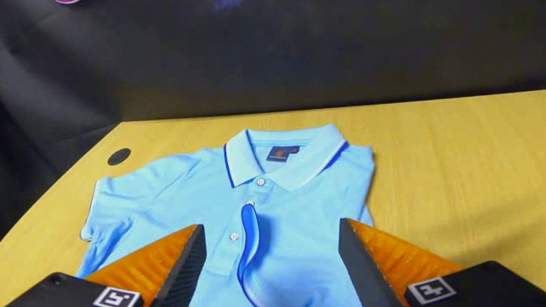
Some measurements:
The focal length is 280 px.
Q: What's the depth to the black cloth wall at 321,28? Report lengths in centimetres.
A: 31.9 cm, roughly.
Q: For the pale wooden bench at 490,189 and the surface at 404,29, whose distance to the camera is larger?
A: The farther one is the surface at 404,29.
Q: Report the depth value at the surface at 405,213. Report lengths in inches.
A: That's 9.0 in.
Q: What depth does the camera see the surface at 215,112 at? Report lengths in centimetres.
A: I'd say 47.4 cm.
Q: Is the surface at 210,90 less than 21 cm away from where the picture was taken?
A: No.
